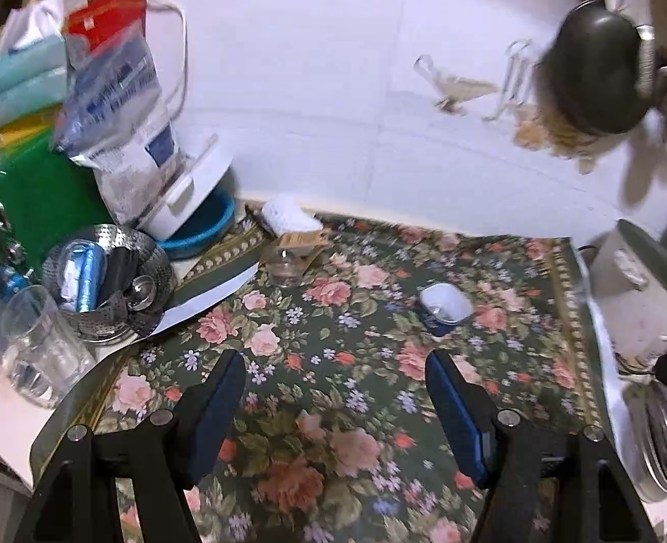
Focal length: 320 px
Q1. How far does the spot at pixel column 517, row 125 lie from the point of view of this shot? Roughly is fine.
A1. 0.39 m.

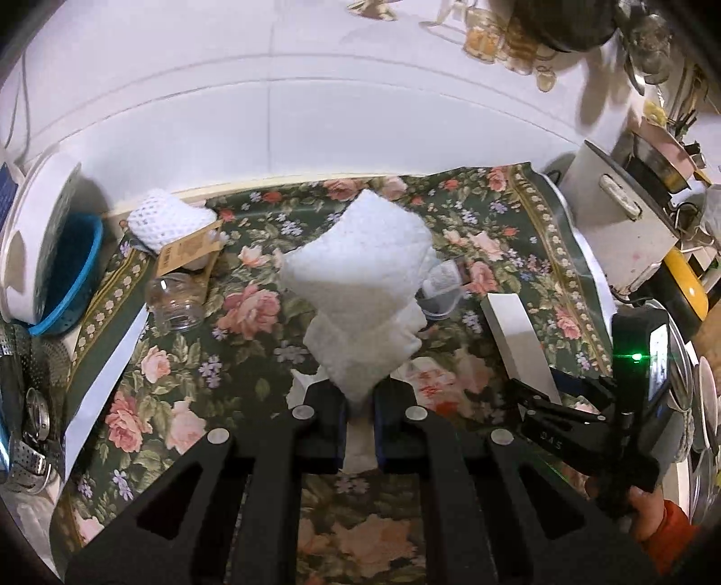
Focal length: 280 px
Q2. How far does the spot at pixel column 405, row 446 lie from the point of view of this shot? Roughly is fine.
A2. 0.07 m.

